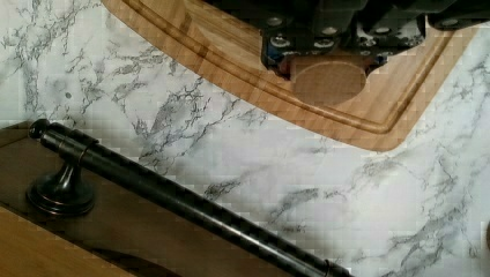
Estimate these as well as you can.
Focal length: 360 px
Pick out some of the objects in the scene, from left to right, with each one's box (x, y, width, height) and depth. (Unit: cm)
1. dark metal bar handle: [29, 119, 321, 158], 27.3 cm
2. wooden cutting board: [103, 0, 374, 151], 29.8 cm

